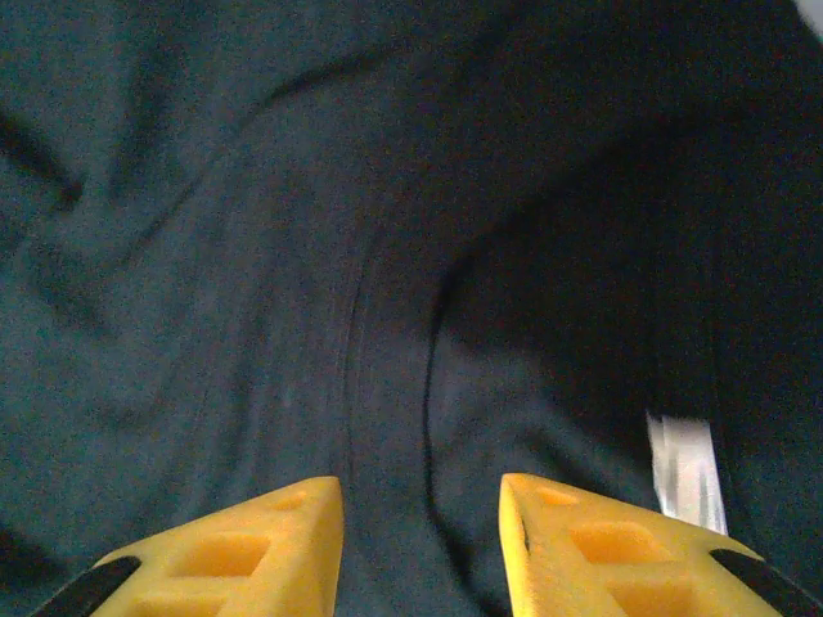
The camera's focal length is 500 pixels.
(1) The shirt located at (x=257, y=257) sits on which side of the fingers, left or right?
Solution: Left.
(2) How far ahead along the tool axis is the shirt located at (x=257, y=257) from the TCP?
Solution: 65mm.
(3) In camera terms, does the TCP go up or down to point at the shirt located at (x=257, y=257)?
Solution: Up.
